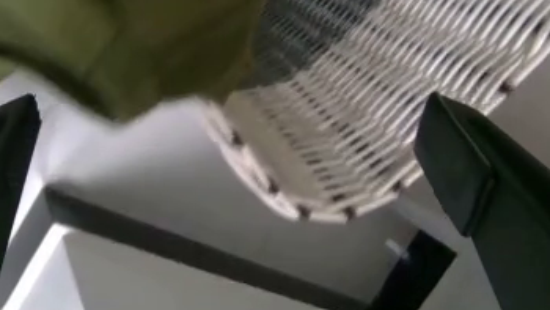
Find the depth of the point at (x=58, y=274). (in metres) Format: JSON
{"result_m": 0.557}

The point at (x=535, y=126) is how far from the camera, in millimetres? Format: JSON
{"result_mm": 858}

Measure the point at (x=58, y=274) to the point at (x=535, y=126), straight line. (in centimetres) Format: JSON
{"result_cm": 73.1}

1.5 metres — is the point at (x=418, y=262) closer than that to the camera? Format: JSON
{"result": true}

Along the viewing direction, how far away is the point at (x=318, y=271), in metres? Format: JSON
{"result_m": 1.074}

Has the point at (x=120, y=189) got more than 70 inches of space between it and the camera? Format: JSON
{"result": false}

